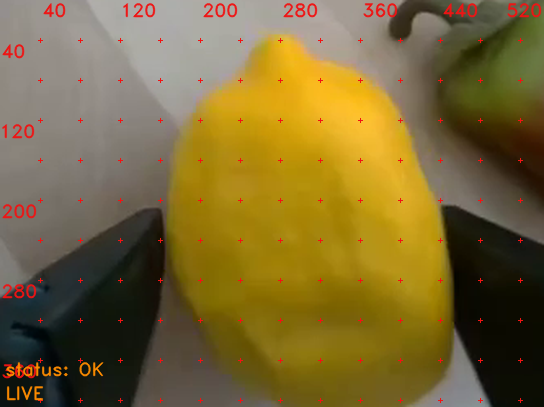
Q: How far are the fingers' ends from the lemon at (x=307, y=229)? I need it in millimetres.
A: about 25 mm
